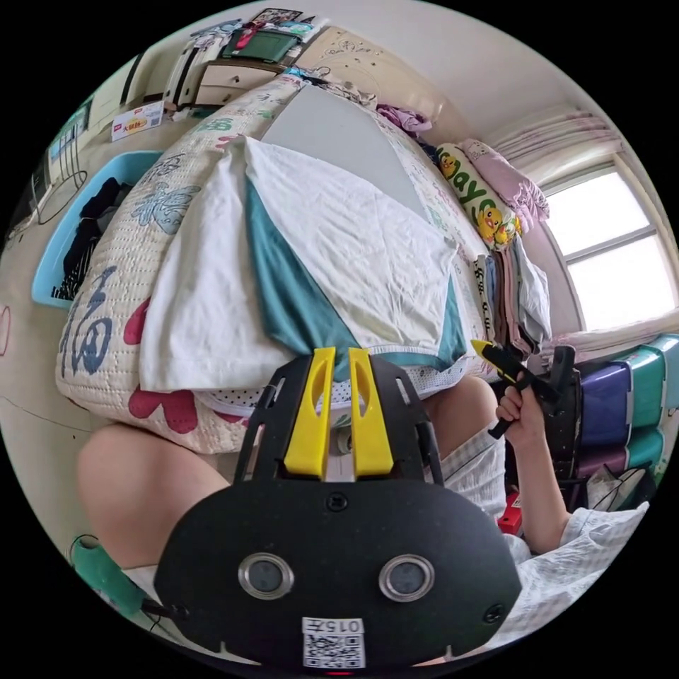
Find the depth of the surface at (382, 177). 36.8 centimetres
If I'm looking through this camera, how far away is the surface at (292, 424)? 7.5 centimetres
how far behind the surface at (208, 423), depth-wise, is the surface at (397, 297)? 11.3 centimetres
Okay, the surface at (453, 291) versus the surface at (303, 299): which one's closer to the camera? the surface at (303, 299)
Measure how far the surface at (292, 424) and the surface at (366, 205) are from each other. 30.7 centimetres
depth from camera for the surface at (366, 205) 25.4 centimetres
